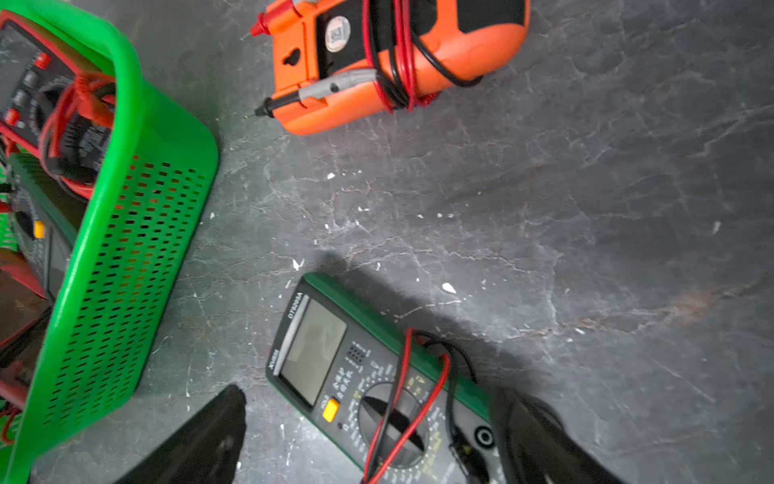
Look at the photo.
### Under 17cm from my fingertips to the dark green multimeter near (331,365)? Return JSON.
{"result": true}

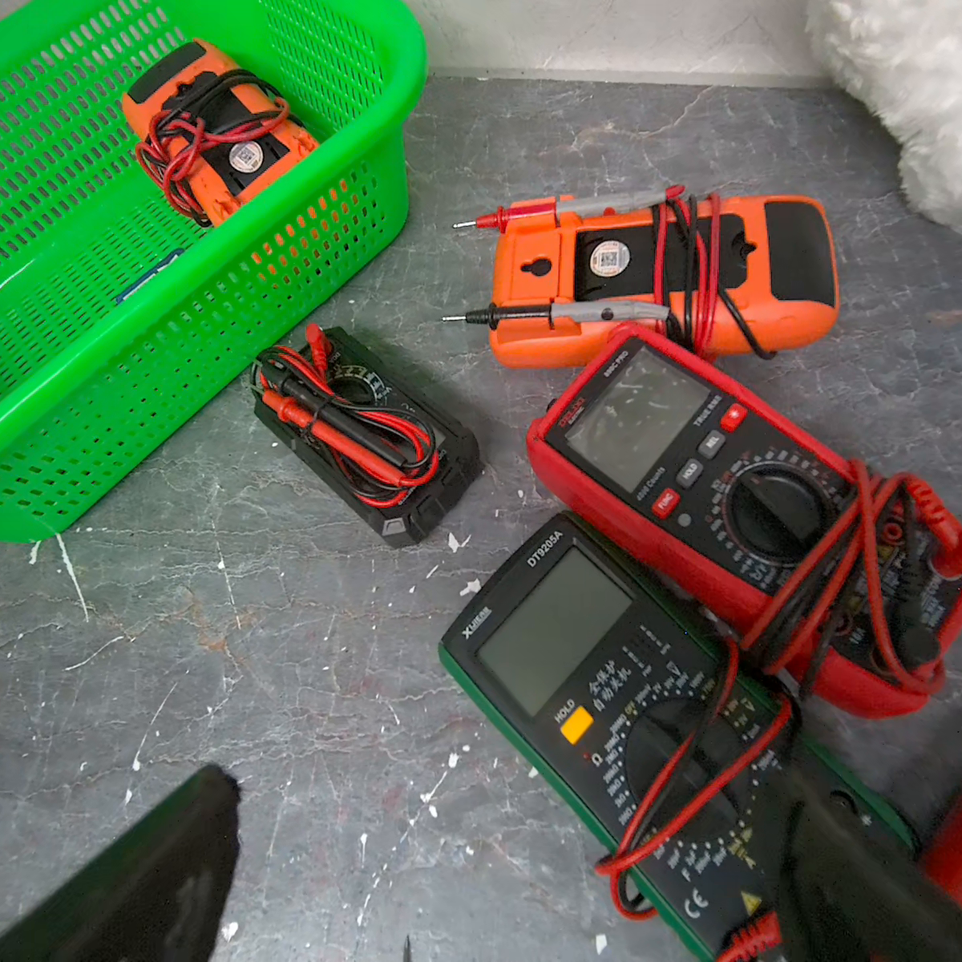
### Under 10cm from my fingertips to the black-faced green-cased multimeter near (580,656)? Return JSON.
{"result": false}

